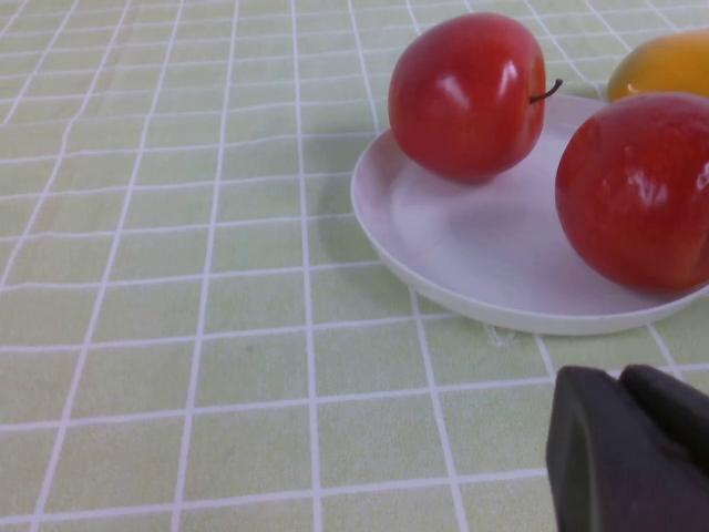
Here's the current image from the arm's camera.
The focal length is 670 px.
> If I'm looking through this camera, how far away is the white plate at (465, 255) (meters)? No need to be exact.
Roughly 0.32 m
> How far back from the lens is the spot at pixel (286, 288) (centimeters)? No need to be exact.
Roughly 31 cm
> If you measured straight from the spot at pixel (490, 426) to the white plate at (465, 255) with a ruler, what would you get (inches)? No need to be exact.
Roughly 4 in
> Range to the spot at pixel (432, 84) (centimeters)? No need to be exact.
Roughly 32 cm
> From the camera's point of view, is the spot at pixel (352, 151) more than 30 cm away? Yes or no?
Yes
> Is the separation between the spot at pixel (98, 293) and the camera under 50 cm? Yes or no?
Yes
